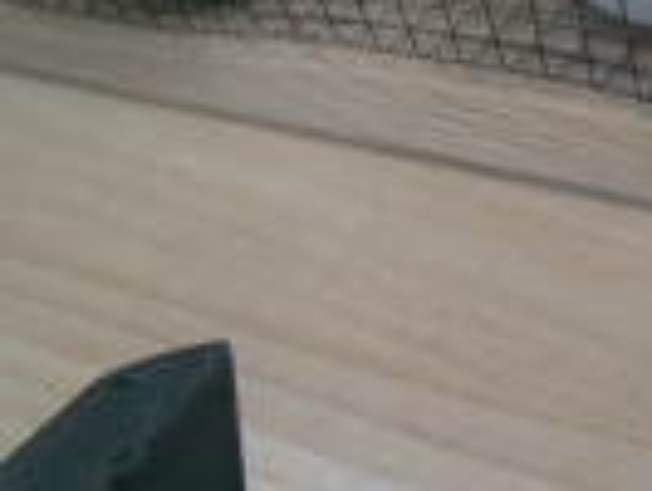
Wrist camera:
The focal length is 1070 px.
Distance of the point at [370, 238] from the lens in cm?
25.6
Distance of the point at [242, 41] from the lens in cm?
34.1
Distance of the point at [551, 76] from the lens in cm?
28.1
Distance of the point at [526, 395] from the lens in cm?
20.8
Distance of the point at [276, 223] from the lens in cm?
27.1
